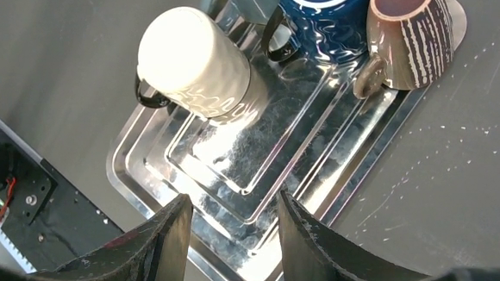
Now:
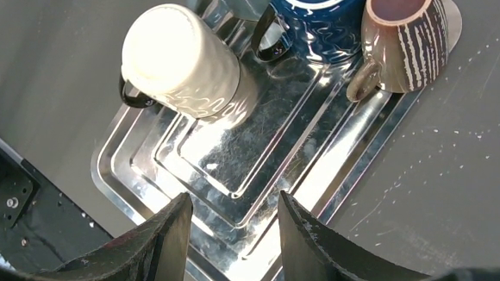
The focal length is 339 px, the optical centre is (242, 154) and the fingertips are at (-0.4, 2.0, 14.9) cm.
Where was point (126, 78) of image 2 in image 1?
[141, 77]
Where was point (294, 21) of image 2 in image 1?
[302, 20]
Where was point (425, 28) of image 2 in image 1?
[427, 22]
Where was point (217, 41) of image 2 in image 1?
[228, 43]
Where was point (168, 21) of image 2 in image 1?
[182, 21]
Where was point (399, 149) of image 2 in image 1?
[406, 145]
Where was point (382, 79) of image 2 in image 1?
[388, 76]
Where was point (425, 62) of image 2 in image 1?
[429, 57]
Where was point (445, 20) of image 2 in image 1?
[448, 16]
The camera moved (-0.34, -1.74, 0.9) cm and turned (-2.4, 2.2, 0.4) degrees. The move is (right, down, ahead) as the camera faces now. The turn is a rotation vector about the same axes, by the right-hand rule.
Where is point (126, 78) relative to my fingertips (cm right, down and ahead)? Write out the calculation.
Same point in image 1: (141, 77)
Lens distortion: small
With the camera's turn undone = (141, 77) rotated by (2.4, -2.2, -0.4) degrees = (125, 62)
Parallax in y = 62 - 78 = -16 px
Pixels from centre = 62 - 154 = -92 px
Depth = (focal length × move down - pixels from centre × move ahead) / parallax = (339 × (-1.74) - (-92) × 0.9) / (-16) = (-589.86 - (-82.8)) / (-16) = -507.06 / (-16) = 31.7 cm
Right of the camera ≈ -11.0 cm
Down from the camera ≈ -7.2 cm
From the fingertips = (right, down, depth) - fingertips = (-11.0, -7.2, 31.7) - (-0.4, 2.0, 14.9) = (-10.6, -9.2, 16.8) cm
Is that point where the fingertips would close? no
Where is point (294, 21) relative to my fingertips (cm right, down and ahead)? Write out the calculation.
Same point in image 1: (302, 20)
Lens distortion: small
With the camera's turn undone = (302, 20) rotated by (2.4, -2.2, -0.4) degrees = (289, 4)
Parallax in y = 4 - 21 = -17 px
Pixels from centre = 4 - 154 = -150 px
Depth = (focal length × move down - pixels from centre × move ahead) / parallax = (339 × (-1.74) - (-150) × 0.9) / (-17) = (-589.86 - (-135)) / (-17) = -454.86 / (-17) = 26.8 cm
Right of the camera = (x - centre x) × depth / focal length = (294 - 242) × 26.8 / 339 = 4.1 cm
Down from the camera = (y - centre y) × depth / focal length = (21 - 154) × 26.8 / 339 = -10.5 cm
From the fingertips = (right, down, depth) - fingertips = (4.1, -10.5, 26.8) - (-0.4, 2.0, 14.9) = (4.5, -12.5, 11.9) cm
Is that point where the fingertips would close? no
